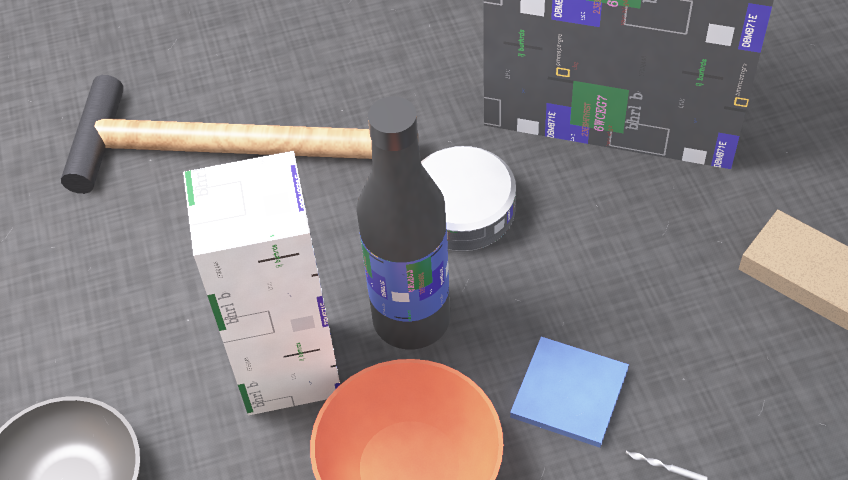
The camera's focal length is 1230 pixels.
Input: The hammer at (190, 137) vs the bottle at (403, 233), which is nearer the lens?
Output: the bottle
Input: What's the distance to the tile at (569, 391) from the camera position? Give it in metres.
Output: 0.889 meters
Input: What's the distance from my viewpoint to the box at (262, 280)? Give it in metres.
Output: 0.766 meters
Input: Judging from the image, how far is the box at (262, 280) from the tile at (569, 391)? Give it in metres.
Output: 0.254 meters
